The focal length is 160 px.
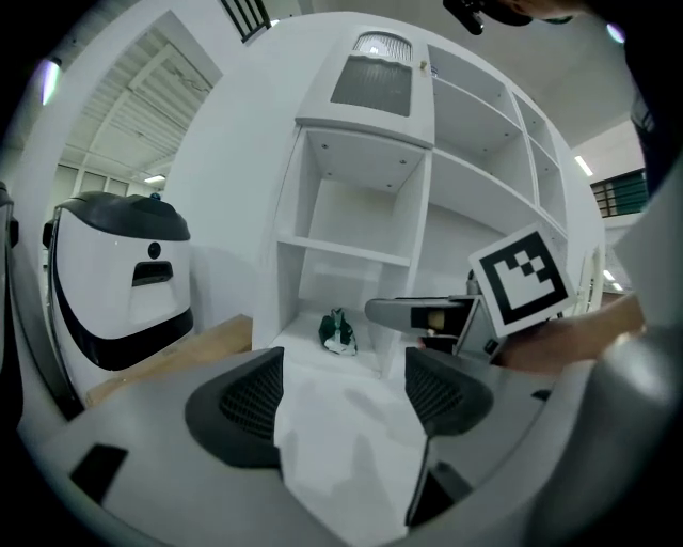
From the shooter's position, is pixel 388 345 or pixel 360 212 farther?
pixel 360 212

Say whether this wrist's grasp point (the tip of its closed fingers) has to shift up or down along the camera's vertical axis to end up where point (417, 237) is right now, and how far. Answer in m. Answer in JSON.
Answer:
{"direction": "up", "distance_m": 0.120}

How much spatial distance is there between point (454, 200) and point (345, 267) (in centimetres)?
44.5

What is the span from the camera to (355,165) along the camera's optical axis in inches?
14.68

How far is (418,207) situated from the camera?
0.284 m

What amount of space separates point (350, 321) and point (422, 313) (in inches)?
16.74

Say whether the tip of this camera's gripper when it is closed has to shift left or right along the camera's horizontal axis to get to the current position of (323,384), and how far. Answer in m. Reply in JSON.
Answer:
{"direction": "left", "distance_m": 0.044}

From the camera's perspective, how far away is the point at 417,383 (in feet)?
0.235

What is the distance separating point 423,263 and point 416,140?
41.3 centimetres

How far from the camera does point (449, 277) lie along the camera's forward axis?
56.3 cm

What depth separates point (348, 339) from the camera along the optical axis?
381 millimetres

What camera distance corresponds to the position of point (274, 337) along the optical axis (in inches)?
14.04

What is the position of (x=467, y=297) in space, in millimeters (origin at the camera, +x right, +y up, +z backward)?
(103, -20, -114)

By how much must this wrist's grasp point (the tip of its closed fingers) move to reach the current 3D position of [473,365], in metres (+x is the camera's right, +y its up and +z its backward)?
(0.047, 0.014, 0.058)

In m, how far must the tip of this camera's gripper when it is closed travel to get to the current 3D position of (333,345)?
0.257

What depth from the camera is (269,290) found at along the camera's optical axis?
11.98 inches

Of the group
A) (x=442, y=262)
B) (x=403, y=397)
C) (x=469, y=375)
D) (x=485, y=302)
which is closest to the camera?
(x=469, y=375)

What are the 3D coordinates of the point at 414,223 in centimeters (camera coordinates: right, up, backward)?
(13.9, 9.8, -29.6)

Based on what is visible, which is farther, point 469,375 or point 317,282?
point 317,282

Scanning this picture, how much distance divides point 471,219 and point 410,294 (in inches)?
21.14

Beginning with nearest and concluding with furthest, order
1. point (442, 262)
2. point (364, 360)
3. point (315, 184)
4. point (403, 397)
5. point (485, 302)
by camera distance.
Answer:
point (485, 302)
point (403, 397)
point (364, 360)
point (315, 184)
point (442, 262)

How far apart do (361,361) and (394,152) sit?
471 millimetres

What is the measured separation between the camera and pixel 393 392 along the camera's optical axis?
0.848 ft

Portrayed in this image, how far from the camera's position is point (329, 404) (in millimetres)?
213

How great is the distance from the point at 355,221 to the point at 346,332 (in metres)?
0.390

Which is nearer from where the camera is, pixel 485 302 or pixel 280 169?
pixel 485 302

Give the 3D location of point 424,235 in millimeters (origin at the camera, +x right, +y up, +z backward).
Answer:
(298, 141, -555)
